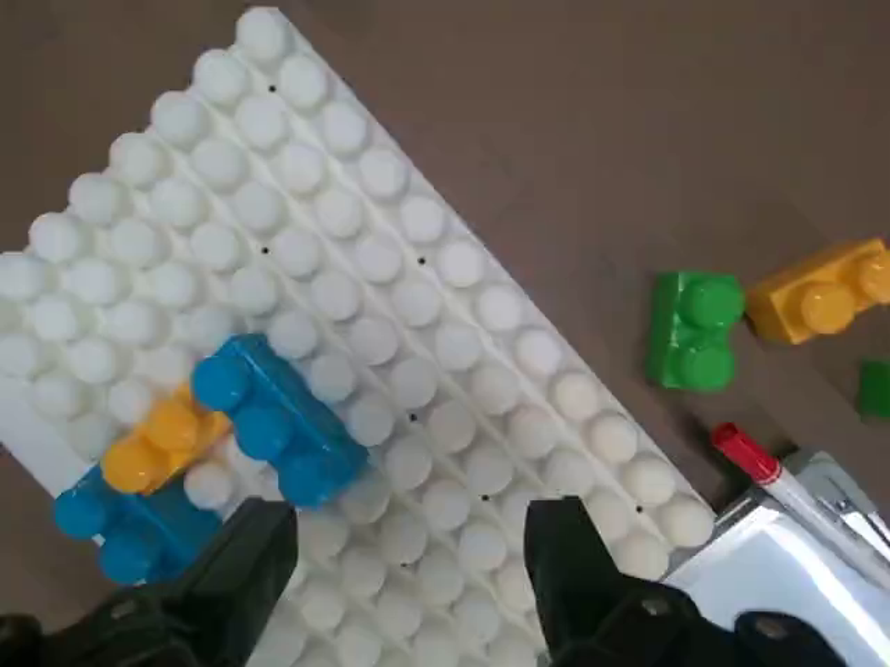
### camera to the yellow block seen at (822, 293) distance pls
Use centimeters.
26.2cm

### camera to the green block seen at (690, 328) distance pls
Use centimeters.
27.7cm

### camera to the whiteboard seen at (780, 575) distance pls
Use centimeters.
30.4cm

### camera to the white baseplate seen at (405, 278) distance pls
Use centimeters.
29.3cm

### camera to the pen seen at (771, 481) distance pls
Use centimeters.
27.4cm

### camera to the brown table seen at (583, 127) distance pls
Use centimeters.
31.1cm

